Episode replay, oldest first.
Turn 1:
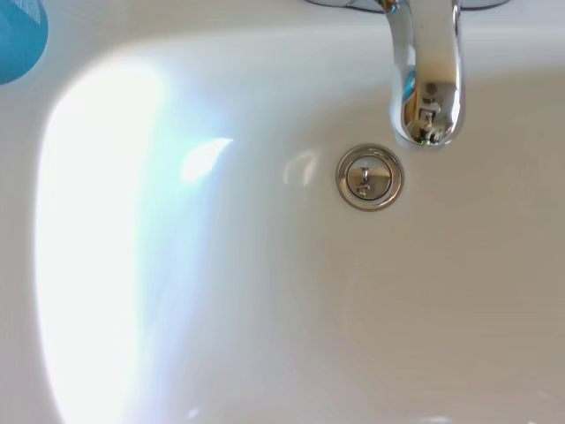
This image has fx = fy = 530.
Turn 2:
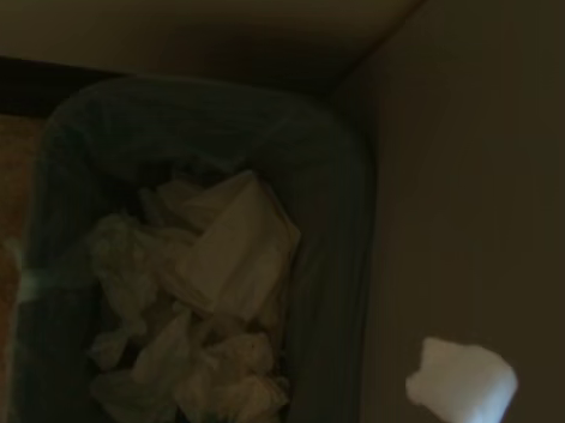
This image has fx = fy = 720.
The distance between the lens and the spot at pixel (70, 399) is 634 mm.
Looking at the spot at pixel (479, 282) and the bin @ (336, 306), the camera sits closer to the spot at pixel (479, 282).
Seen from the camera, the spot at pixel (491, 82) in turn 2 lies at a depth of 389 mm.
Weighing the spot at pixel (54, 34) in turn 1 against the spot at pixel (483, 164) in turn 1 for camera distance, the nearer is the spot at pixel (54, 34) in turn 1.
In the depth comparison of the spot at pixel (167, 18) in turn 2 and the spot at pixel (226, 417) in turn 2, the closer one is the spot at pixel (167, 18) in turn 2.
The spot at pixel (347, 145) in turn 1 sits 452 mm from the camera.
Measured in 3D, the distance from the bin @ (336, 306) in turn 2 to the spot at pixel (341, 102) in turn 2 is 208 mm.
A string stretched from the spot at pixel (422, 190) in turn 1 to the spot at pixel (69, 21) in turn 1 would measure 293 mm.
